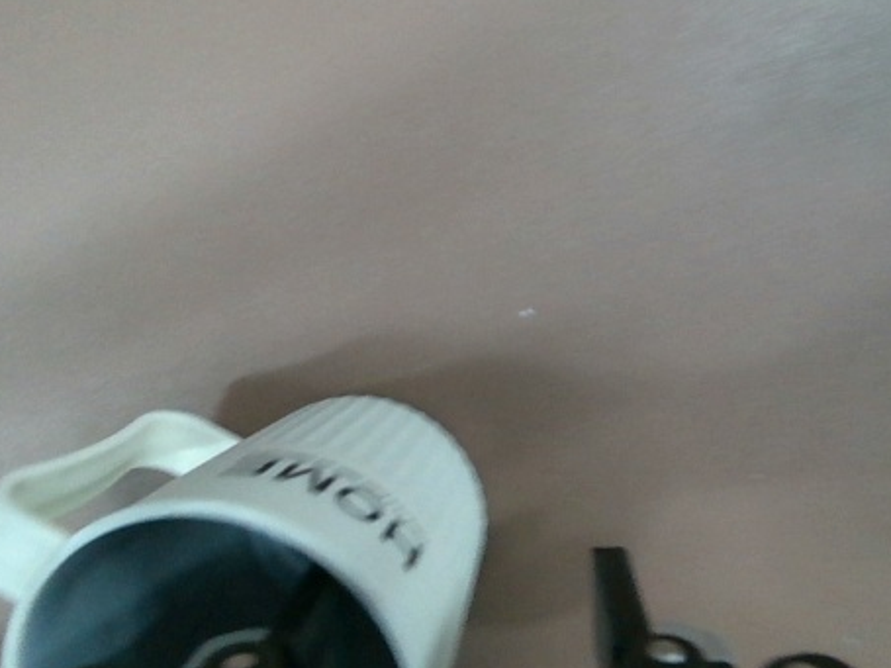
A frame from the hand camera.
The gripper tips — how far from the white cup seen at (355, 490)? Roughly is fine.
~33 millimetres.
